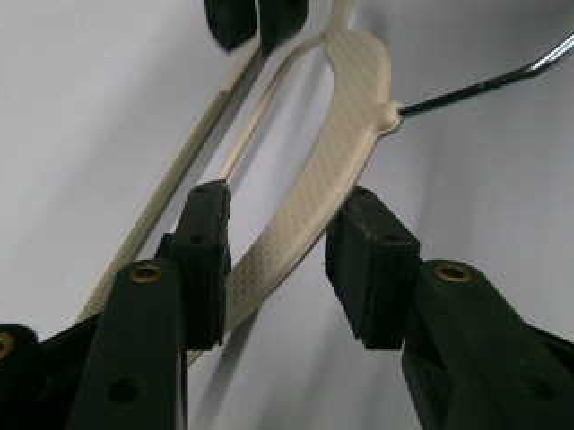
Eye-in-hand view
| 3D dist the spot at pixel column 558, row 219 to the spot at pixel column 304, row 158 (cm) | 11.0 |
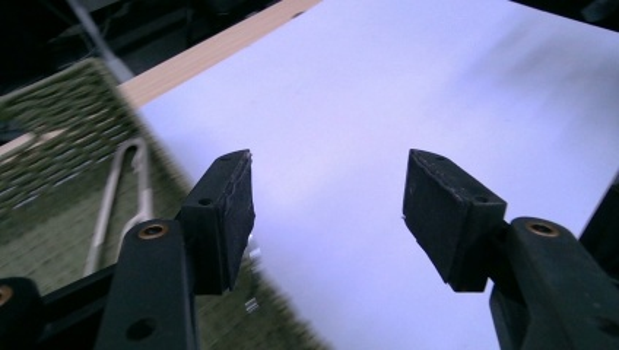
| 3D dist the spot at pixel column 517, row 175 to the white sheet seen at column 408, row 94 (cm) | 16.9 |
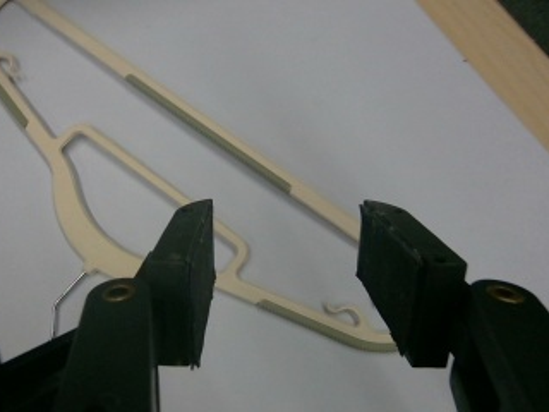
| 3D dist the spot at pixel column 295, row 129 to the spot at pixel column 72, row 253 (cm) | 17.7 |
